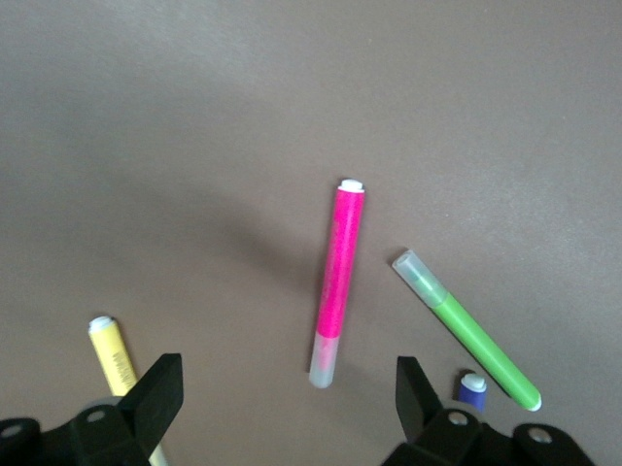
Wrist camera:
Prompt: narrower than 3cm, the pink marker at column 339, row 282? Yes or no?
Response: yes

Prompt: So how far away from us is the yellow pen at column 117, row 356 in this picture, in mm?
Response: 248mm

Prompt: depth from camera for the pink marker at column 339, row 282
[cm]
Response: 22.5cm

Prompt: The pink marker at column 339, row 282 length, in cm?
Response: 13.4cm

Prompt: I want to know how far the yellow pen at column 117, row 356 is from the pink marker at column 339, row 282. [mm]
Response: 157mm

